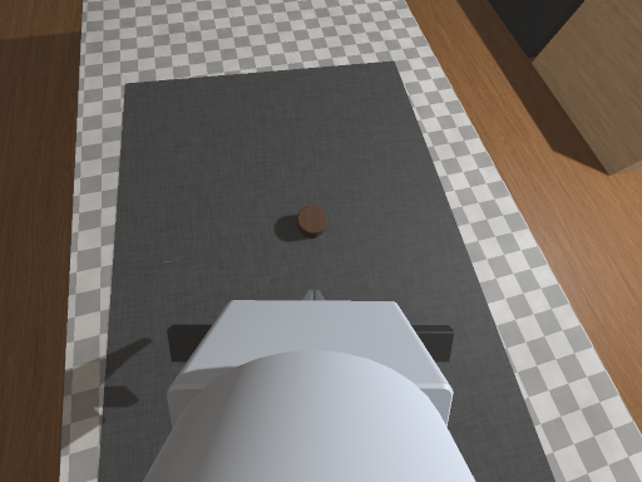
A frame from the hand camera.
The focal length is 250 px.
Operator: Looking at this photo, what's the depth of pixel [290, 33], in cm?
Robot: Roughly 39.8 centimetres.
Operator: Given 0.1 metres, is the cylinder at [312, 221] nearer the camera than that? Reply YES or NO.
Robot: NO
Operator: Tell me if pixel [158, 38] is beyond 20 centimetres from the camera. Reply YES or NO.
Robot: YES
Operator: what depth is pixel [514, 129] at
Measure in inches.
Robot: The camera is 50.0 inches from pixel [514, 129].
